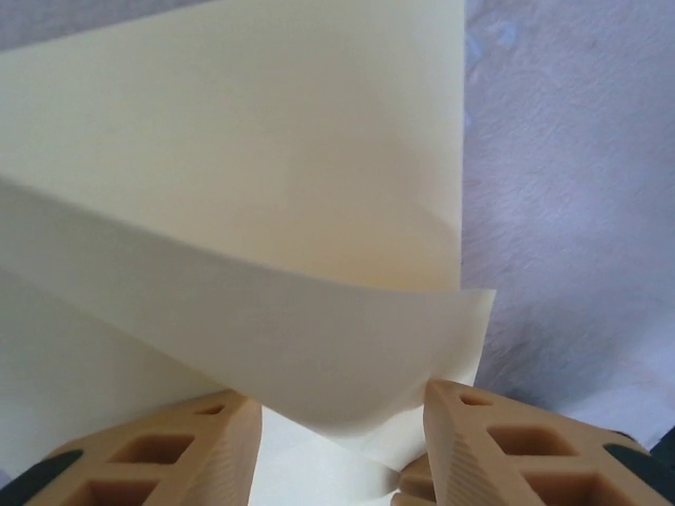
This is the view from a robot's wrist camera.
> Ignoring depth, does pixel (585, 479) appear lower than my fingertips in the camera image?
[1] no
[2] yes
2
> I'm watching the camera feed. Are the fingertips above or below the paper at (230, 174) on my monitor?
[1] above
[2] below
2
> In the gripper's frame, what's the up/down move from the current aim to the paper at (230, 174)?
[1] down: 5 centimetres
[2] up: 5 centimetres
2
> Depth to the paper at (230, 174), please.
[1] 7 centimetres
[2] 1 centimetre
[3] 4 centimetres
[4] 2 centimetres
1
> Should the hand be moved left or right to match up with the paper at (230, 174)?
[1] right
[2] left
2
